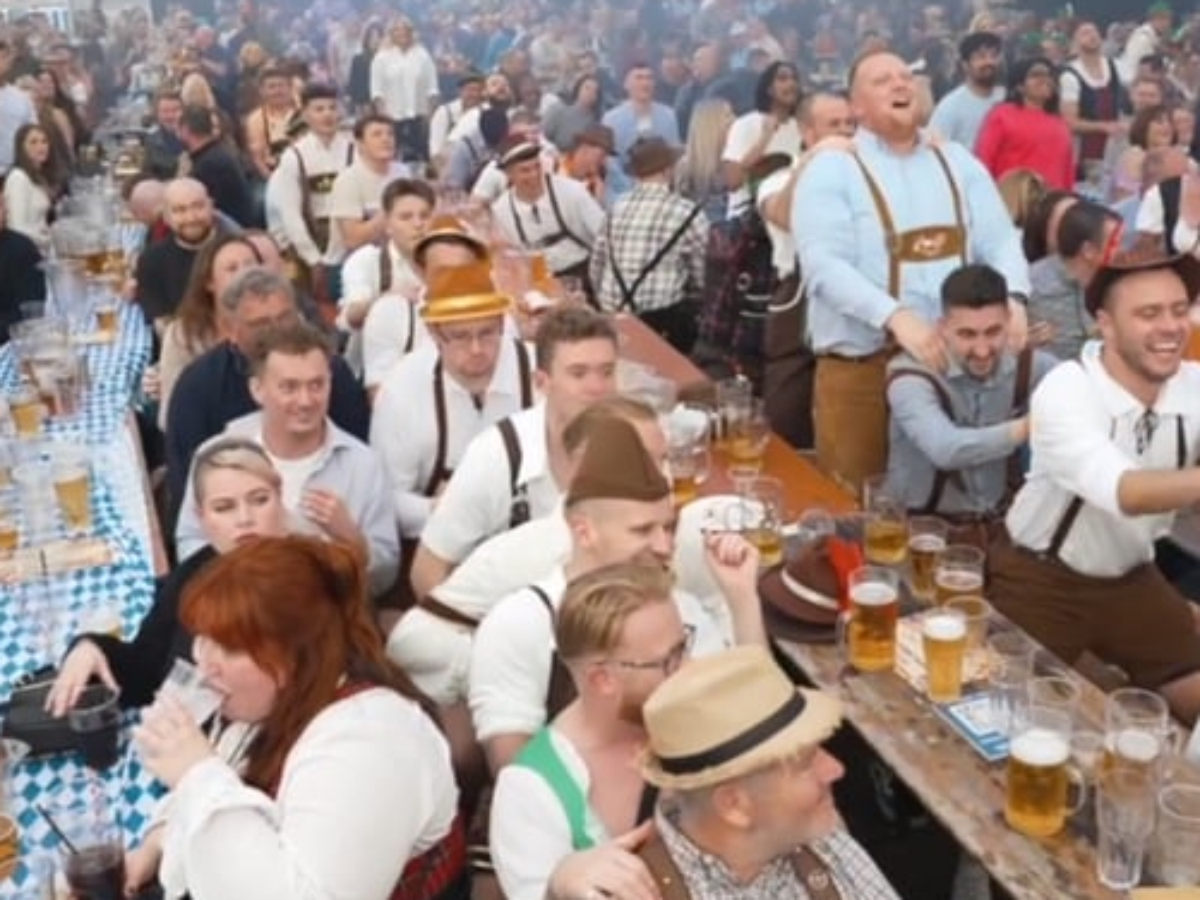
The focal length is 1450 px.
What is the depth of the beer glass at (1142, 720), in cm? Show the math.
Edges: (1159, 695), (1159, 782)
Physical span ~ 12.6 cm
Span in the image = 782 - 695 = 87 px
Depth = focal length * physical span / span in the image = 1450 * 12.6 / 87 = 210.0 cm
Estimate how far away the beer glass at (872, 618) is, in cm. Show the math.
Edges: (877, 566), (866, 672)
Physical span ~ 19.4 cm
Span in the image = sqrt((877 - 866)**2 + (672 - 566)**2) = 107 px
Depth = focal length * physical span / span in the image = 1450 * 19.4 / 107 = 262.9 cm
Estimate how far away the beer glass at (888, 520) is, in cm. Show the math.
Edges: (883, 477), (883, 565)
Physical span ~ 18.4 cm
Span in the image = 565 - 477 = 88 px
Depth = focal length * physical span / span in the image = 1450 * 18.4 / 88 = 303.2 cm
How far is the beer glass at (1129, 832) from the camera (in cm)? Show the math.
Edges: (1123, 773), (1117, 890)
Physical span ~ 16.1 cm
Span in the image = sqrt((1123 - 1117)**2 + (890 - 773)**2) = 117 px
Depth = focal length * physical span / span in the image = 1450 * 16.1 / 117 = 199.5 cm
